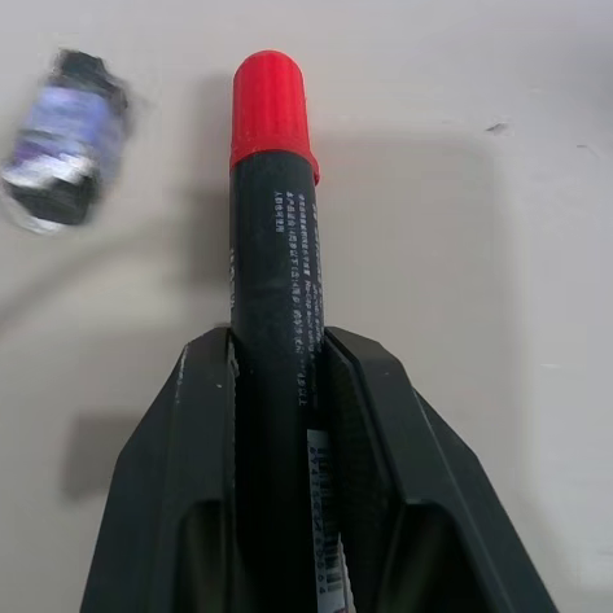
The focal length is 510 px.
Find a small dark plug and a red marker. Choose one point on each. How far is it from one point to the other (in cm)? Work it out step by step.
Small dark plug: pixel (65, 139), depth ≈ 10.6 cm
Red marker: pixel (271, 250), depth ≈ 9.5 cm
Difference across the image ≈ 4.9 cm
Depth difference = 10.6 − 9.5 = 1.1 cm
Distance = √(difference across the image² + depth difference²) = √(4.9² + 1.1²) = 5.0 cm
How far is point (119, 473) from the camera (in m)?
0.064
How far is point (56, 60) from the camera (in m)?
0.125
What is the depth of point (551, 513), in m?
0.093
